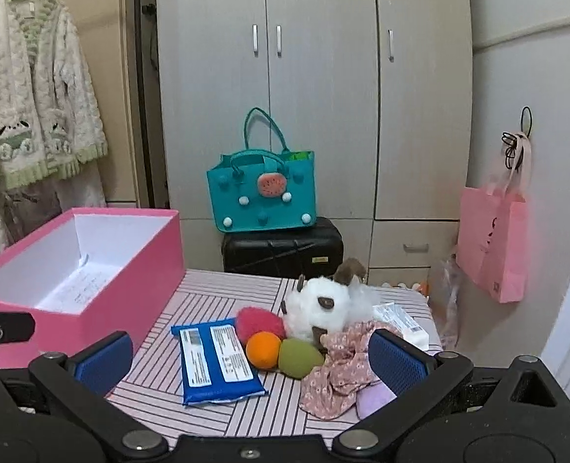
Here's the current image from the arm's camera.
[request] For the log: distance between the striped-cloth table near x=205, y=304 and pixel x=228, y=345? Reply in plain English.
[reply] A straight line from the striped-cloth table near x=205, y=304 to pixel x=228, y=345 would be 11.7 cm long.
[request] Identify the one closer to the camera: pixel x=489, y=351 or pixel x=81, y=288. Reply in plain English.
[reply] Between pixel x=489, y=351 and pixel x=81, y=288, the one more in the foreground is pixel x=81, y=288.
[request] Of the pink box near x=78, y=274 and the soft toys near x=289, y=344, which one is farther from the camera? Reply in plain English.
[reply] In this photo, of the soft toys near x=289, y=344 and the pink box near x=78, y=274, the more distant one is the pink box.
